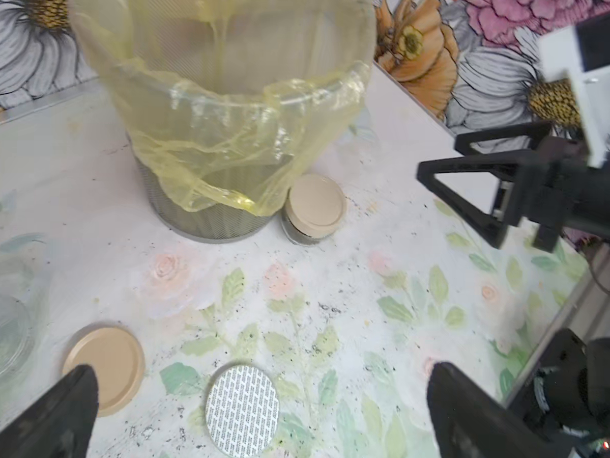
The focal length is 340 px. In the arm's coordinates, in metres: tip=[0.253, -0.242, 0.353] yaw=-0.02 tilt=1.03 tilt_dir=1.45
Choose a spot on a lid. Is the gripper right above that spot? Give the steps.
Lid: pixel (107, 348)
Going straight down, the gripper lands at: (219, 410)
Error right in the image ≈ -0.127 m
Error up in the image ≈ 0.055 m
Image right, in the arm's axes = (cos(yaw), sin(yaw)) = (cos(-0.02), sin(-0.02)) = (1.000, -0.020)
Image up, in the arm's axes = (-sin(yaw), cos(yaw)) = (0.020, 1.000)
Move = error right * image right + error up * image up = -0.127 * (1.000, -0.020) + 0.055 * (0.020, 1.000) = (-0.126, 0.058) m
New position = tip + move = (0.253, -0.242) + (-0.126, 0.058) = (0.127, -0.184) m
Distance to move = sqrt((-0.126)^2 + 0.058^2) = 0.139 m
Lined up (within 0.02 m)? 0.139 >= 0.02, so no
